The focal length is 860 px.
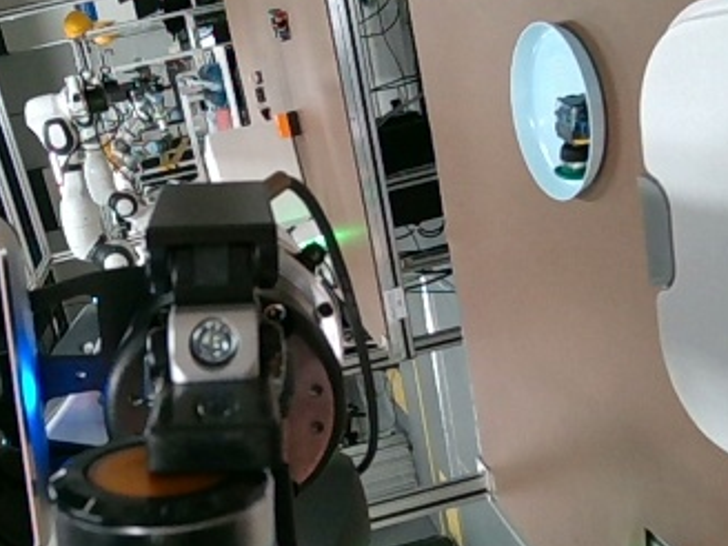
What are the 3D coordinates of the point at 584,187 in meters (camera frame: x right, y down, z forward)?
(0.224, -0.086, 0.904)

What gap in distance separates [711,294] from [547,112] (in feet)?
1.757

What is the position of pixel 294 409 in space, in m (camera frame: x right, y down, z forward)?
(-0.028, 0.055, 0.341)

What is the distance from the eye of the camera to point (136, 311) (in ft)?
1.095

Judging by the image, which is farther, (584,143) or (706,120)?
(584,143)

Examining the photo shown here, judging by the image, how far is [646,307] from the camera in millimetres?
853

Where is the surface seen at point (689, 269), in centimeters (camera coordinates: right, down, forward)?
(17.1, -0.1, 46.7)

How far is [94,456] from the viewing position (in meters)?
0.210

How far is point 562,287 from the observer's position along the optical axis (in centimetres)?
104.0

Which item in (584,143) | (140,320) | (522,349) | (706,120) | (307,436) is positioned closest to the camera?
(140,320)

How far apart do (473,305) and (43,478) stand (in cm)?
111.1

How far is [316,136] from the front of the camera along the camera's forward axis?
8.601ft

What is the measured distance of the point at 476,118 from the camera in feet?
3.907

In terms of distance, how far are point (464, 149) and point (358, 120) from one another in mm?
846

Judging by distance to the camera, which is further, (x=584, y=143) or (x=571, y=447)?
(x=571, y=447)

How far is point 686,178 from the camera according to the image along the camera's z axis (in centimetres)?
45.0

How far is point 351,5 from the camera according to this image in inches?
78.22

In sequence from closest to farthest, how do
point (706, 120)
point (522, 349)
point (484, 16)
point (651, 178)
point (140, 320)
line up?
point (140, 320)
point (706, 120)
point (651, 178)
point (484, 16)
point (522, 349)

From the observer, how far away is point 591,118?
85.7 centimetres

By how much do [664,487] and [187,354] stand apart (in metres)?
0.791

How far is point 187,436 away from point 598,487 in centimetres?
95.5

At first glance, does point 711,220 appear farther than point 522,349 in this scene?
No

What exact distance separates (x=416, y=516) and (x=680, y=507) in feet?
2.462
